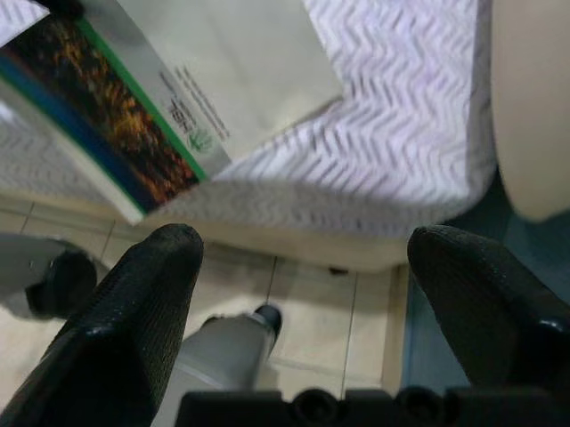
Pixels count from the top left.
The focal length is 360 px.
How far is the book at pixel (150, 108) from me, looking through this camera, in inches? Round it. The camera depth at the book at pixel (150, 108) is 14 in.
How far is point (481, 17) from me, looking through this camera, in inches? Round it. The camera depth at point (481, 17) is 17 in.
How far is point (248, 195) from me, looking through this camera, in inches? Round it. The camera depth at point (248, 195) is 17 in.
